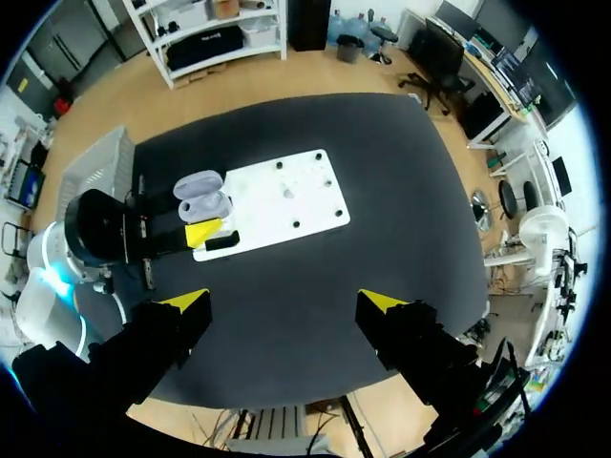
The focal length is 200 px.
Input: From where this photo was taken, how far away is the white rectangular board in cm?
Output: 37.1
